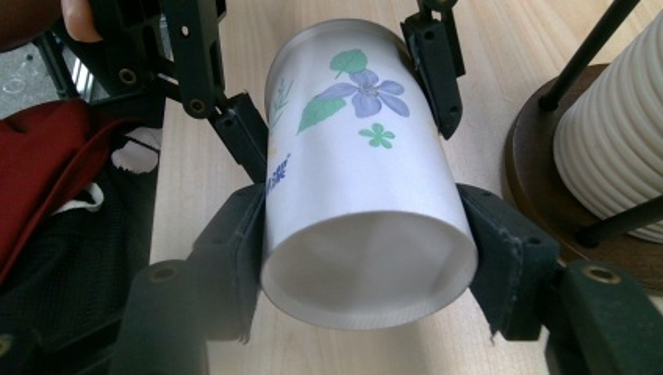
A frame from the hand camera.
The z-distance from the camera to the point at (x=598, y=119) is 4.8 in.
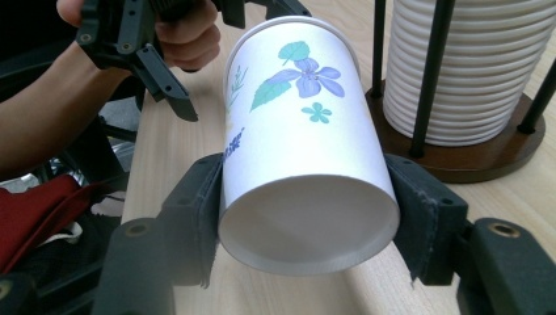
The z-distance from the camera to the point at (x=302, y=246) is 3.1 in.
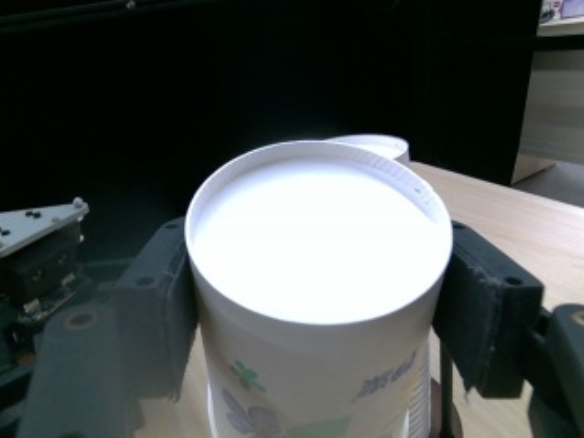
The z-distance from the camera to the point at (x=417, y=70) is 54.7 in.
